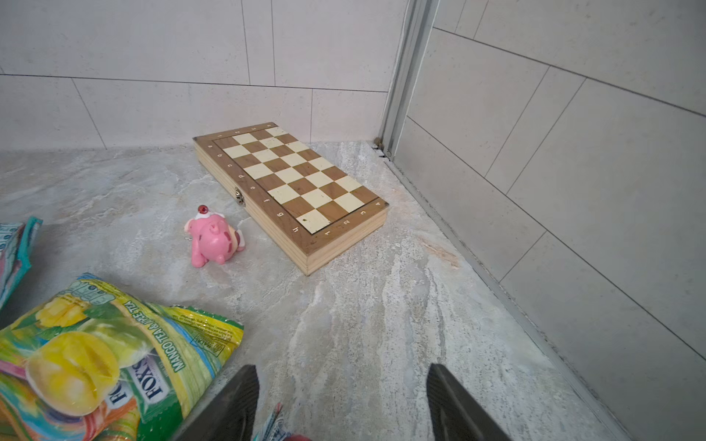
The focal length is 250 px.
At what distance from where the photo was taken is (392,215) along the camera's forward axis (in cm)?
33.1

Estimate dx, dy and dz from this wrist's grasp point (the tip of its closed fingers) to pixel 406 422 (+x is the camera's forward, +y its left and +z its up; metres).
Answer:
(0.076, -0.047, -0.068)

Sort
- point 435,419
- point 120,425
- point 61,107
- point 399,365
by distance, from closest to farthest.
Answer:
point 435,419, point 120,425, point 399,365, point 61,107

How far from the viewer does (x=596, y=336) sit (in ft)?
0.758

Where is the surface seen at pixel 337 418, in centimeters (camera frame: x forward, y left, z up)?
(16.7, 0.2, -11.4)

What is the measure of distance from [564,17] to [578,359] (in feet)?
0.977

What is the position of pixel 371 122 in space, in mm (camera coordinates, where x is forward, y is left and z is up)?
(490, -62, 213)

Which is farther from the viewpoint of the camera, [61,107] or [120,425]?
[61,107]

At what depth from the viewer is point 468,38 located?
0.306 metres

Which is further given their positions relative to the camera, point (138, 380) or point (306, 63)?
point (306, 63)

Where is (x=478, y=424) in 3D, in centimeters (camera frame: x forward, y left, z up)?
(6.3, -3.5, -4.4)

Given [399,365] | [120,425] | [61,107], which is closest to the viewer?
[120,425]

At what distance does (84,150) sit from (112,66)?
12.6cm

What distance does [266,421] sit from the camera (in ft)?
0.528

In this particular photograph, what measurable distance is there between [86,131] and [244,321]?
1.230ft

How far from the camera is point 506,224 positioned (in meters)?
0.295

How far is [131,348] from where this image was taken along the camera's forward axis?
157 millimetres

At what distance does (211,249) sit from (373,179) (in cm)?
25.3

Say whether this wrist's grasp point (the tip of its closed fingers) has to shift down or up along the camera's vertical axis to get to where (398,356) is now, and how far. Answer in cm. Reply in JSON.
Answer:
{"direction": "down", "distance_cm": 4.0}

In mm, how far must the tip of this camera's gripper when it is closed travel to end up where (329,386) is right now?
99

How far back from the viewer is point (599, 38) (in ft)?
0.657

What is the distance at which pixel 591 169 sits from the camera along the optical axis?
217 mm

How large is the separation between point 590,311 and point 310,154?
0.345 meters

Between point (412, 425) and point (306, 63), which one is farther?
point (306, 63)

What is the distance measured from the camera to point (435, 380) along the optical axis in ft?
0.270

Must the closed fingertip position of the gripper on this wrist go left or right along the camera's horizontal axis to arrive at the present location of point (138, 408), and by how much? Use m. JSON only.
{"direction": "left", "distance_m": 0.113}

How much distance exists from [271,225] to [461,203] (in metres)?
0.265
